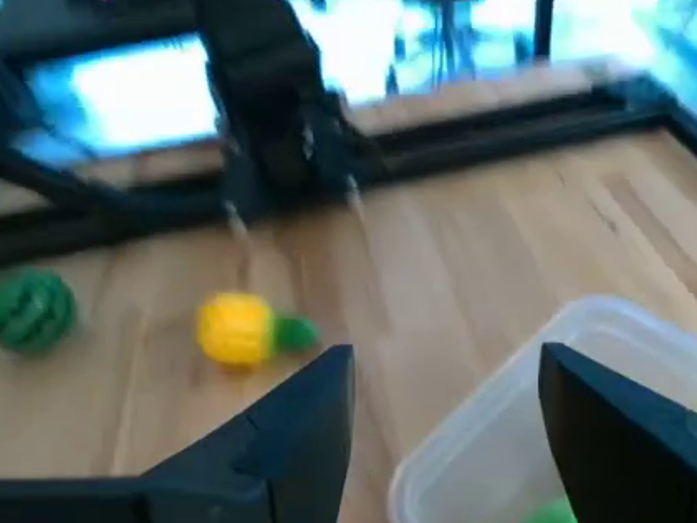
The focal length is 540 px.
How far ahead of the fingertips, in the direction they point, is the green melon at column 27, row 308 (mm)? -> ~235 millimeters.
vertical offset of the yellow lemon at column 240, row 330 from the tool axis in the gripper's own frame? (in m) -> Down by 0.100 meters.
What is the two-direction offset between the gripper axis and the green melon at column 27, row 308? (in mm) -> Left by 265 millimeters, down by 94 millimeters.
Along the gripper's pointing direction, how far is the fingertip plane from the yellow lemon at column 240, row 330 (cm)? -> ~21.5 centimeters.
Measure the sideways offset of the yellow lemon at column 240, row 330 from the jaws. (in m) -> Left by 0.114 meters.
